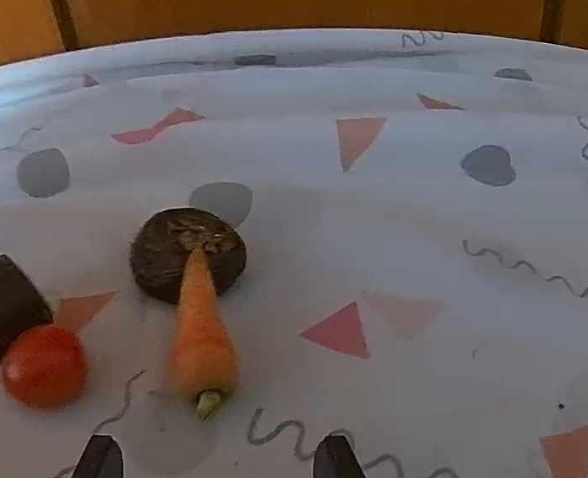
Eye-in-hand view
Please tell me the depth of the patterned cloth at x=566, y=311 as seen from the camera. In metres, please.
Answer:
0.192
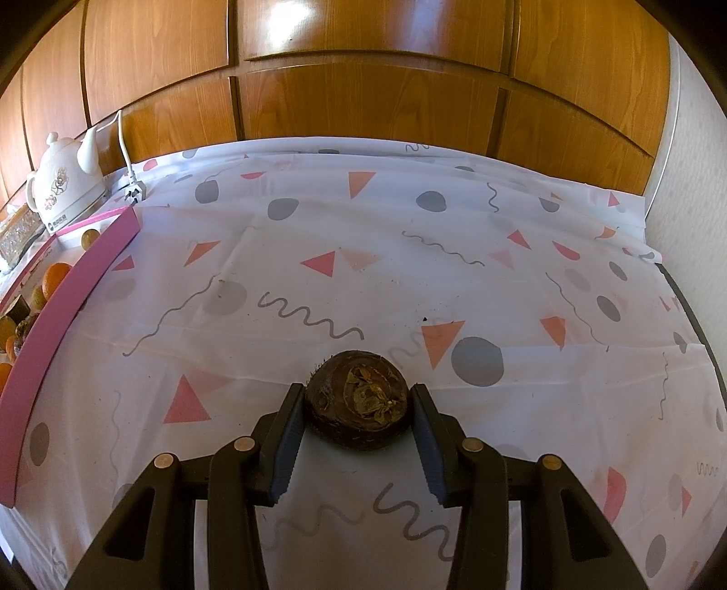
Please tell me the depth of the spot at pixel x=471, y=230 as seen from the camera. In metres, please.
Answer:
0.226
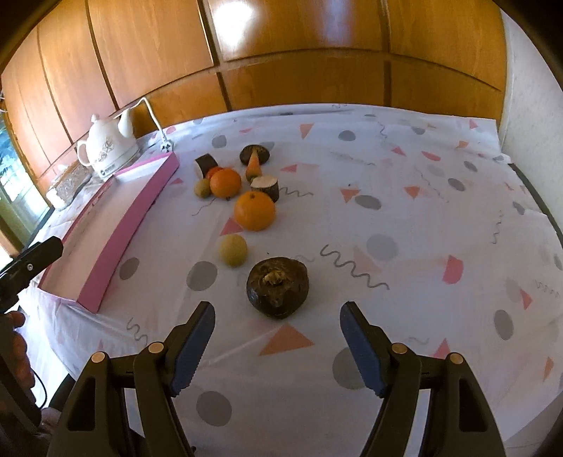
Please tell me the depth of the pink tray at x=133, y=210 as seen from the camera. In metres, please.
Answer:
0.240
